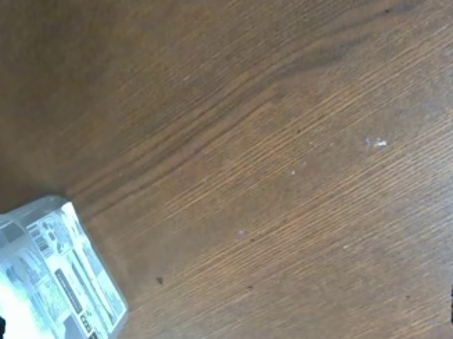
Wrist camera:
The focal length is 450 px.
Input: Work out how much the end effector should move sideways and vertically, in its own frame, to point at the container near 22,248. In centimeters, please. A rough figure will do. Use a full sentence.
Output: To line the gripper up with the container near 22,248 in its own frame, it should move 11 centimeters to the left and 10 centimeters down.
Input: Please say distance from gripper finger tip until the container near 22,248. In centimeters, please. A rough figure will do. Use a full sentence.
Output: The Euclidean distance from the gripper fingertips to the container near 22,248 is 20 centimeters.
